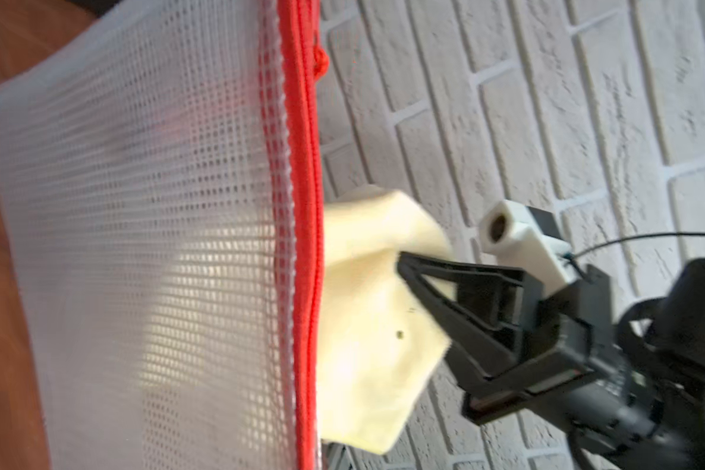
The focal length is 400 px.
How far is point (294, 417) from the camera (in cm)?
9.5
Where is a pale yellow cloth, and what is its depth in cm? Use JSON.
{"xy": [382, 343], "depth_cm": 23.5}
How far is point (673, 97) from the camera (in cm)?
37.8
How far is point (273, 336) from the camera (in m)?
0.101
